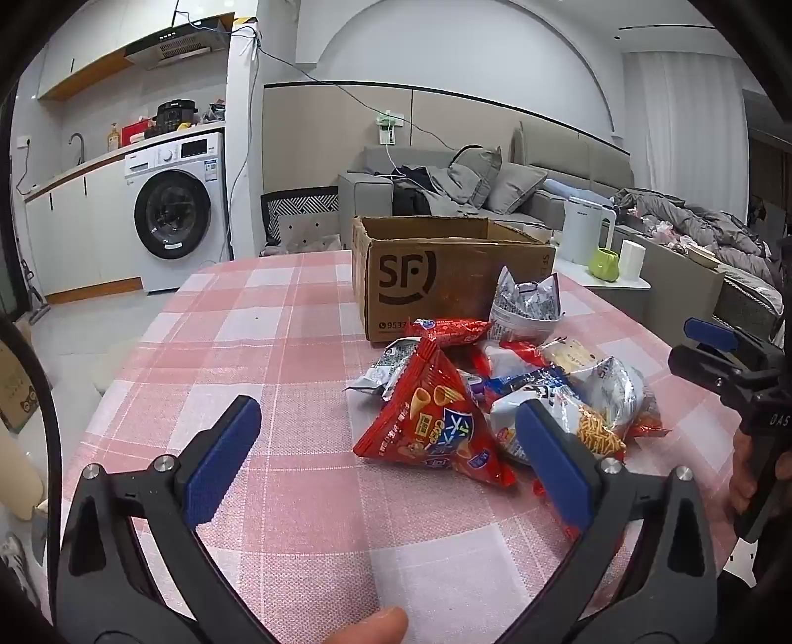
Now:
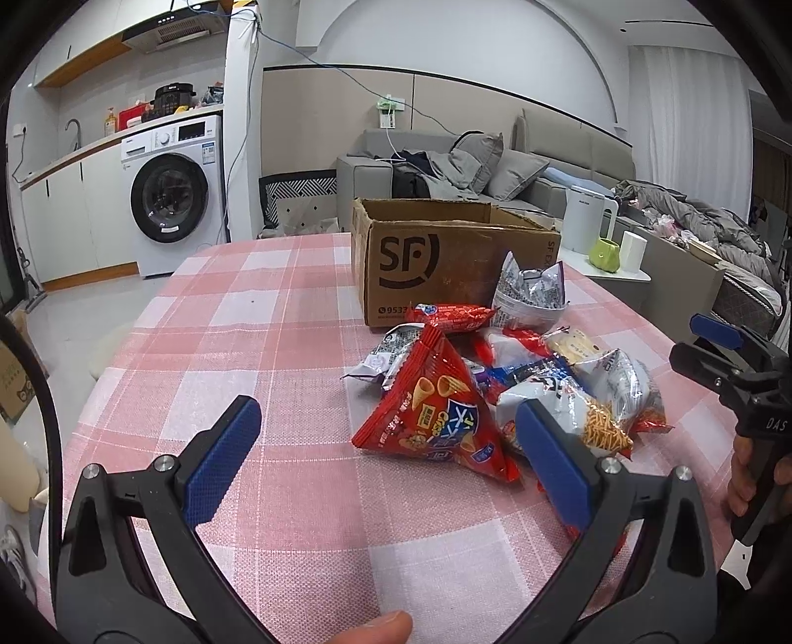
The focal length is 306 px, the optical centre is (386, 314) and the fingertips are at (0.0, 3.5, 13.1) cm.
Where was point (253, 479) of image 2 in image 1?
[258, 487]
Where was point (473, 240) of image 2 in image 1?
[469, 256]
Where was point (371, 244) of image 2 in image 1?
[371, 262]
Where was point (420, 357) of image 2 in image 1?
[417, 369]
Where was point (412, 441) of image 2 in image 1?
[410, 449]
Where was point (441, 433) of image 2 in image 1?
[438, 440]
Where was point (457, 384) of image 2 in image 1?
[452, 394]
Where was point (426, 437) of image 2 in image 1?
[423, 444]
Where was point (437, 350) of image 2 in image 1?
[433, 362]
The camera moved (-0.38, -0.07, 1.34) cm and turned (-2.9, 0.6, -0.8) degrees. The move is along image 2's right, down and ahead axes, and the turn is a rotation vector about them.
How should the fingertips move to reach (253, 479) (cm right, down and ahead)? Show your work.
Same point in image 1: (258, 487)
Lens distortion: too large to triangulate
Depth ≈ 20.4 cm
Right of the camera ≈ -10.8 cm
Down from the camera ≈ 13.4 cm
From the fingertips = (right, down, depth) - fingertips = (-10.8, 13.4, 20.4) - (0.0, 3.5, 13.1) = (-10.8, 9.9, 7.3) cm
Would the fingertips close on that exact spot? no
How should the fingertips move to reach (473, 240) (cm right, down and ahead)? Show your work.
Same point in image 1: (469, 256)
Lens distortion: small
With the camera's turn undone = (469, 256) rotated by (2.9, -0.6, 0.8) degrees = (467, 241)
Shift in x = 467 - 473 = -6 px, too small to triangulate
Depth ≈ 34.0 cm
Right of the camera ≈ 10.3 cm
Down from the camera ≈ -8.6 cm
From the fingertips = (right, down, depth) - fingertips = (10.3, -8.6, 34.0) - (0.0, 3.5, 13.1) = (10.3, -12.1, 20.9) cm
Would the fingertips close on that exact spot? no
